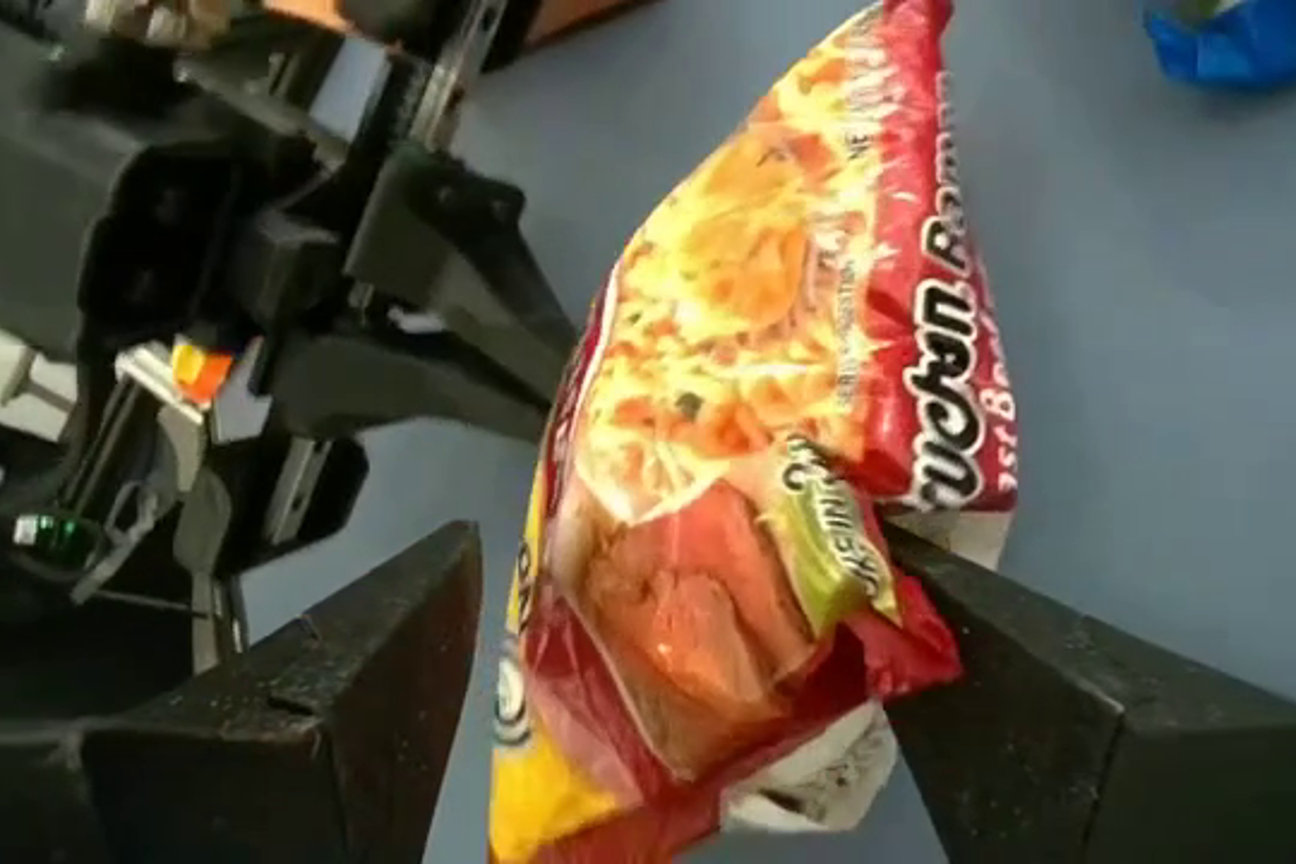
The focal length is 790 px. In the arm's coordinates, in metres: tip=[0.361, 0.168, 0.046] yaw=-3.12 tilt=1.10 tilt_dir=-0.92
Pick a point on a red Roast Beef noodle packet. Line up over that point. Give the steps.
Red Roast Beef noodle packet: pixel (759, 459)
Spot straight below the gripper: (684, 561)
Error right in the picture: about 0.018 m
Error up in the picture: about 0.008 m
Picture right, in the arm's axes = (cos(yaw), sin(yaw)) = (cos(-3.12), sin(-3.12)) = (-1.000, -0.022)
Picture up, in the arm's axes = (-sin(yaw), cos(yaw)) = (0.022, -1.000)
Move = error right * picture right + error up * picture up = 0.018 * (-1.000, -0.022) + 0.008 * (0.022, -1.000) = (-0.018, -0.008) m
Target = tip + move = (0.361, 0.168) + (-0.018, -0.008) = (0.343, 0.160) m
Length of the move = sqrt((-0.018)^2 + (-0.008)^2) = 0.01970 m
Lined up already (within 0.02 m)? 0.01970 < 0.02, so yes
